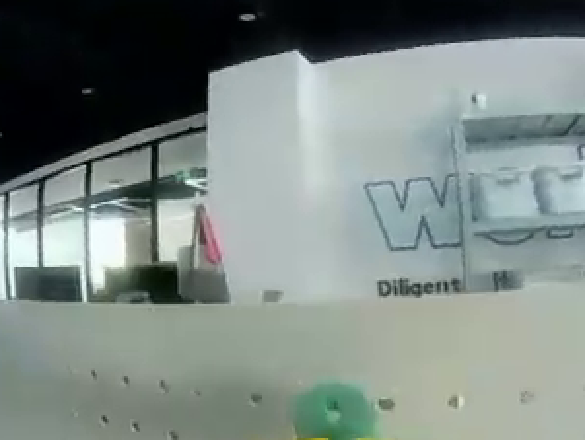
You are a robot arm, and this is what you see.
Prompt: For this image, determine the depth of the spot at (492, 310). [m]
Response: about 0.12 m

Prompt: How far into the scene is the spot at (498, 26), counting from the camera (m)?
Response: about 2.29 m

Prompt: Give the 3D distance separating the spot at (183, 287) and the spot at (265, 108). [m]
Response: about 1.34 m

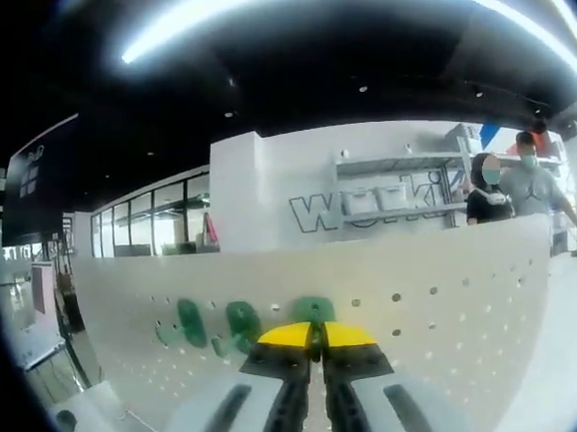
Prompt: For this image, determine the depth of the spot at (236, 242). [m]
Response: about 2.60 m

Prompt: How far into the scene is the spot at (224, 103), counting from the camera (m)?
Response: about 2.17 m

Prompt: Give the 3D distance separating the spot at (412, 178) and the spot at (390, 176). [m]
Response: about 0.31 m

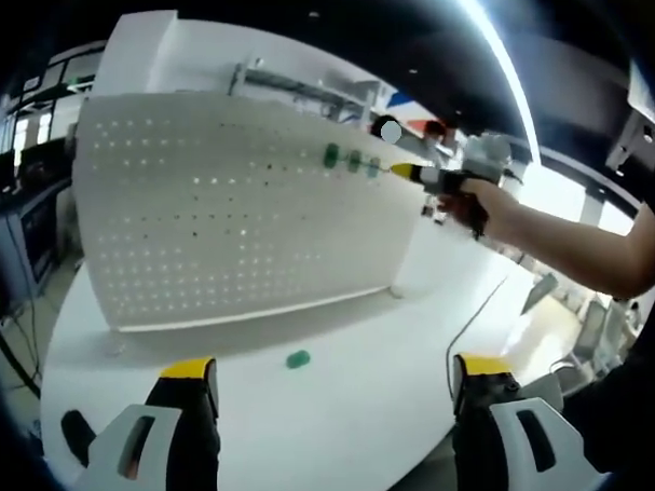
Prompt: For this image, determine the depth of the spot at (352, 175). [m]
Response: about 0.40 m

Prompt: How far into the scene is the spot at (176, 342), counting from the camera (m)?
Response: about 0.30 m

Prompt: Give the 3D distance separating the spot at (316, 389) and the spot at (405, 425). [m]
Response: about 0.15 m

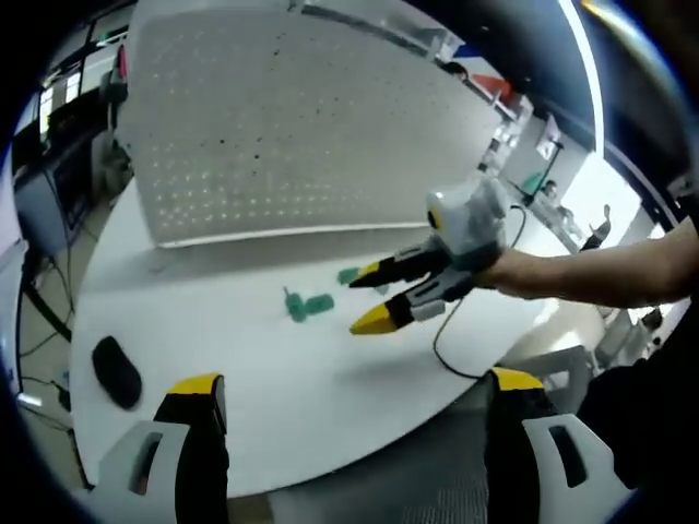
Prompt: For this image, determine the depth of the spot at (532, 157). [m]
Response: about 3.24 m

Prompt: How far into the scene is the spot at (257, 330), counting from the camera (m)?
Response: about 0.28 m

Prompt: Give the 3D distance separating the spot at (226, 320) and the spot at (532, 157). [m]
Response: about 5.30 m

